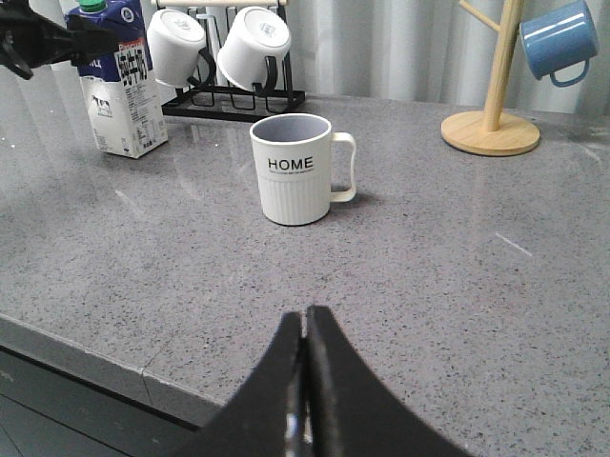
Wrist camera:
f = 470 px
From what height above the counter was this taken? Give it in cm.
25.7 cm
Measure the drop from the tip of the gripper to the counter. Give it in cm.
16.8 cm
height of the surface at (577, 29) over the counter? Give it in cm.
14.9 cm
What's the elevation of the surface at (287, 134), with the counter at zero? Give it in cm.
8.1 cm
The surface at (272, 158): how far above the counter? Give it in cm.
8.3 cm
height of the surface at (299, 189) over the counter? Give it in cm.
4.8 cm
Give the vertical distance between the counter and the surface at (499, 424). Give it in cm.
0.0 cm
